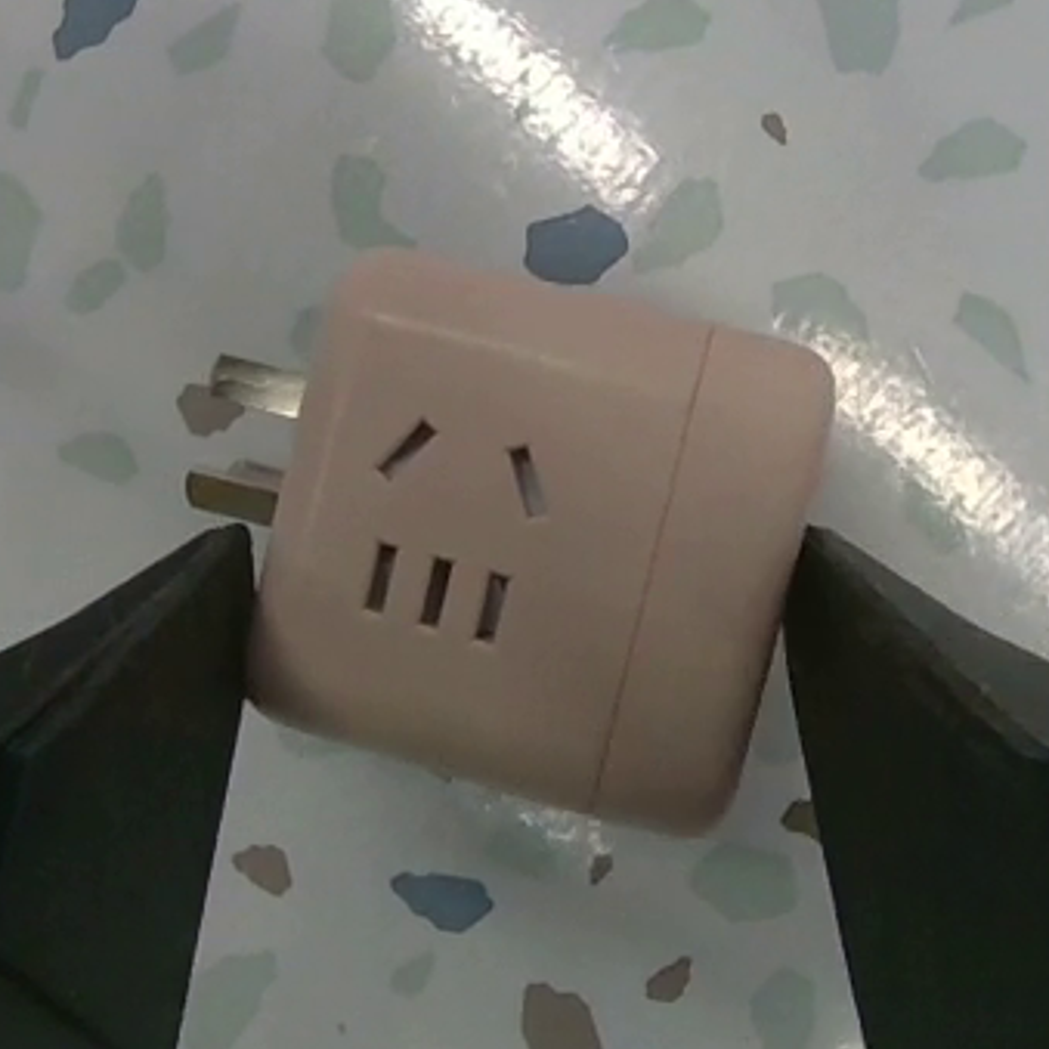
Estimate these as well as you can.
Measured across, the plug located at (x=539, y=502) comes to 55 mm.
